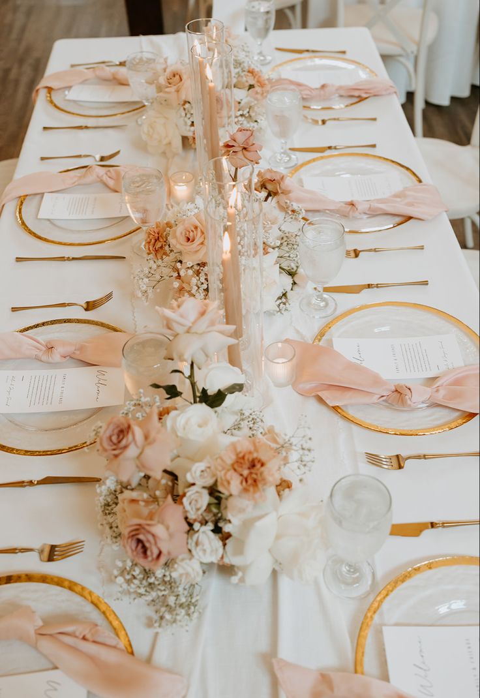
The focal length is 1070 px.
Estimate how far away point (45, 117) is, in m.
2.702
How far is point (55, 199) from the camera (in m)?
2.387
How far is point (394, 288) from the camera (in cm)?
210.0
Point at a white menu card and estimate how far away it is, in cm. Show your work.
Pixel: (403, 355)
Edges: (333, 348), (462, 359)
Apparent size = sqrt((462 - 333)^2 + (359 - 348)^2) = 129 px
Real size ≈ 23.4 cm
Depth = focal length * real size / apparent size = 1070 * 23.4 / 129 = 194.1 cm
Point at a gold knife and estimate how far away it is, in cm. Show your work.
Pixel: (72, 257)
Edges: (15, 259), (126, 257)
Apparent size = sqrt((126 - 15)^2 + (259 - 257)^2) = 111 px
Real size ≈ 22.8 cm
Depth = focal length * real size / apparent size = 1070 * 22.8 / 111 = 219.8 cm
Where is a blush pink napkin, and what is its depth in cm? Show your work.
Pixel: (393, 205)
Edges: (278, 197), (447, 207)
Apparent size = sqrt((447 - 278)^2 + (207 - 197)^2) = 169 px
Real size ≈ 35.7 cm
Depth = focal length * real size / apparent size = 1070 * 35.7 / 169 = 226.0 cm
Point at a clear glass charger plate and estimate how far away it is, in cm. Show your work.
Pixel: (357, 169)
Edges: (307, 160), (410, 218)
Apparent size = sqrt((410 - 307)^2 + (218 - 160)^2) = 118 px
Real size ≈ 26.8 cm
Depth = focal length * real size / apparent size = 1070 * 26.8 / 118 = 243.0 cm
